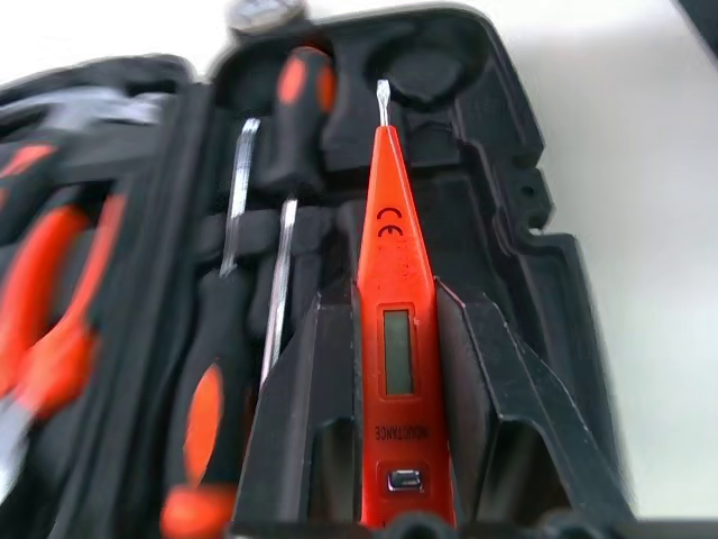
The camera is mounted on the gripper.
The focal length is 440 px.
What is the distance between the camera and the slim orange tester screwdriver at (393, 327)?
Its depth is about 85 mm.

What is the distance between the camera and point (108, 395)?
Its depth is about 142 mm.

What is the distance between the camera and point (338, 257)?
Its depth is about 164 mm.

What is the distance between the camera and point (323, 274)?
Its depth is about 160 mm.

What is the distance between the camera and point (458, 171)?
Its depth is about 179 mm.

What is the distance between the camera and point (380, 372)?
Its depth is about 80 mm.

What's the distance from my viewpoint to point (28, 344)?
Approximately 157 mm.

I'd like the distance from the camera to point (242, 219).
Roughly 173 mm.

